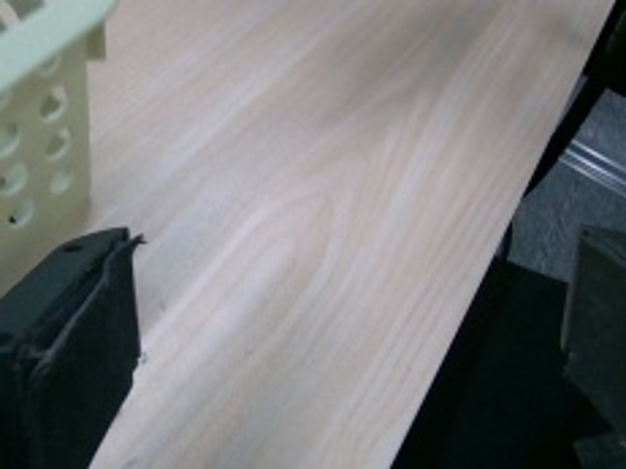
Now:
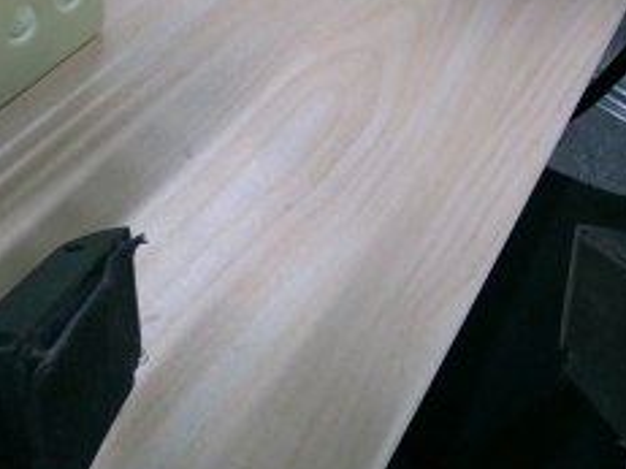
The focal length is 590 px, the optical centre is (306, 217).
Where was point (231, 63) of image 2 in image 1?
[201, 217]
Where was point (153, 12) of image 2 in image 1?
[133, 171]
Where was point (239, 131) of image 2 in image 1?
[208, 282]
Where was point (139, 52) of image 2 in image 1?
[121, 212]
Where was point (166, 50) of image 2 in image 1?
[145, 207]
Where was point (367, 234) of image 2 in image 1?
[317, 372]
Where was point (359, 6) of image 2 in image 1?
[313, 154]
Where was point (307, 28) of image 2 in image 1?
[267, 178]
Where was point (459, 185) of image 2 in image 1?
[398, 321]
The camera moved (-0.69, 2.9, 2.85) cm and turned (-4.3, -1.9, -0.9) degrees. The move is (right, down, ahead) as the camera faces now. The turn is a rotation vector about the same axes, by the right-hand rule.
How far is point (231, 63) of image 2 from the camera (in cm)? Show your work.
Match in image 1: (201, 217)
Lens distortion: small
With the camera's turn undone = (201, 217) rotated by (4.3, 1.9, 0.9) degrees = (221, 171)
Parallax in y = 171 - 63 = 108 px
Pixels from centre = 171 - 217 = -46 px
Depth = (focal length · move down - pixels from centre · move ahead) / parallax = (590 · 2.9 - (-46) · 2.85) / 108 = (1711 - (-131.1)) / 108 = 1842.1 / 108 = 17.1 cm
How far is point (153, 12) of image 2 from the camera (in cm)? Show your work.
Match in image 1: (133, 171)
Lens distortion: small
With the camera's turn undone = (133, 171) rotated by (4.3, 1.9, 0.9) degrees = (154, 124)
Parallax in y = 124 - 12 = 112 px
Pixels from centre = 124 - 217 = -93 px
Depth = (focal length · move down - pixels from centre · move ahead) / parallax = (590 · 2.9 - (-93) · 2.85) / 112 = (1711 - (-265.05)) / 112 = 1976.05 / 112 = 17.6 cm
